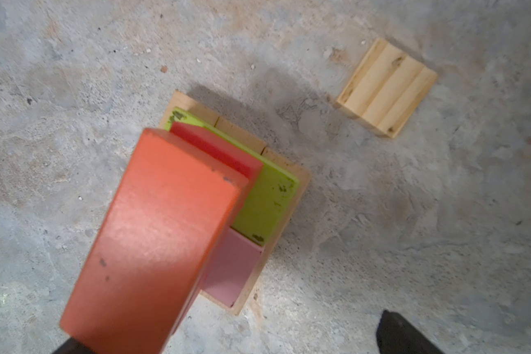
- If the arm must stay on the far side of the lime-green brick at <268, 198> from the small tan cube at <391, 81>, which side of the lime-green brick at <268, 198> should it be on, right or left?
(A) left
(B) right
- A
- If the camera pans steadily, which direction, right or left, makes the small tan cube at <391, 81> drop out of view soonest?
(A) right
(B) left
- B
